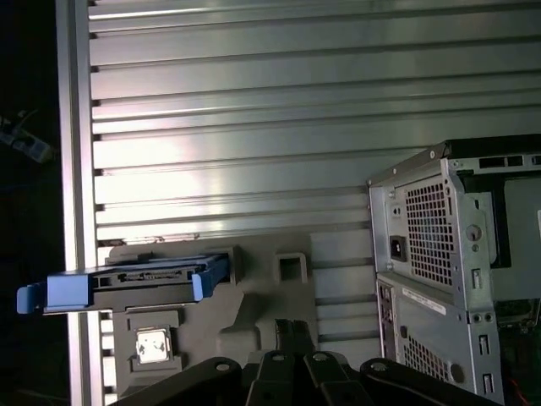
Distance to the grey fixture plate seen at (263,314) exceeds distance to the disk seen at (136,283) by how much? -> 145 mm
